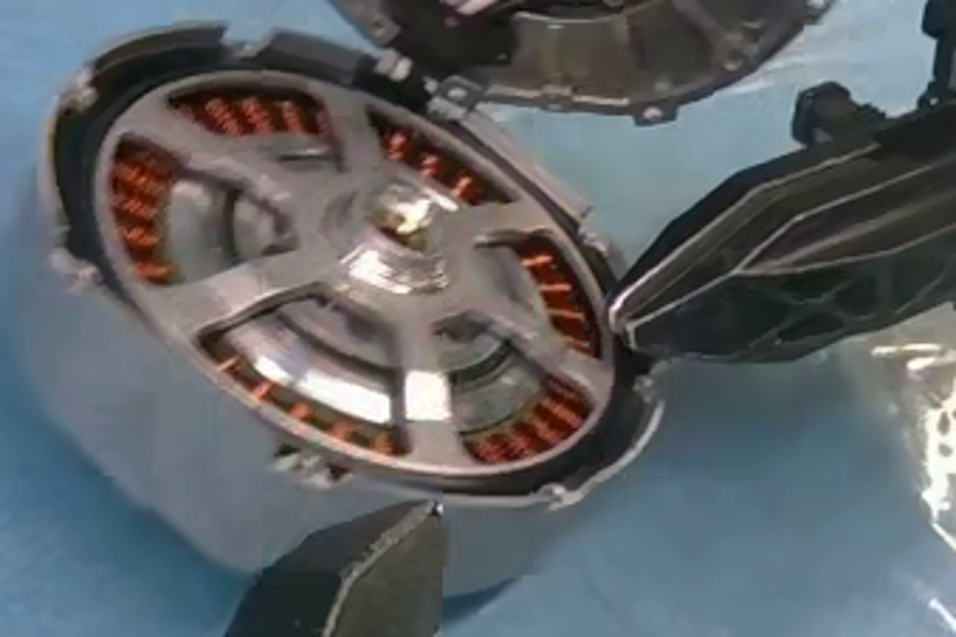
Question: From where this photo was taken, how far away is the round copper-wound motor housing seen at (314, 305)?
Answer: ~147 mm

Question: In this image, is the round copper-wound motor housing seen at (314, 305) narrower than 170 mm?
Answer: Yes

